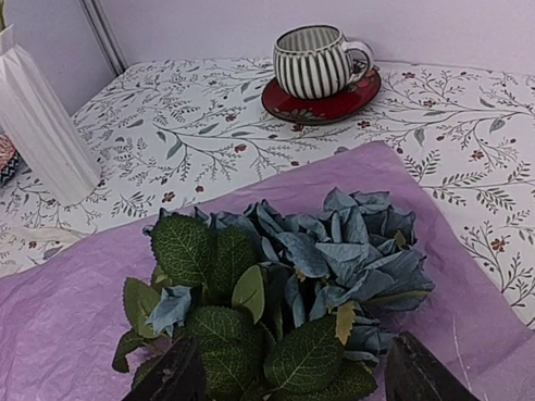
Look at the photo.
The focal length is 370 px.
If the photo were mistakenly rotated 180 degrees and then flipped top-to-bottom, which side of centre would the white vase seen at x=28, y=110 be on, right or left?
right
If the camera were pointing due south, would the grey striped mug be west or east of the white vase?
west
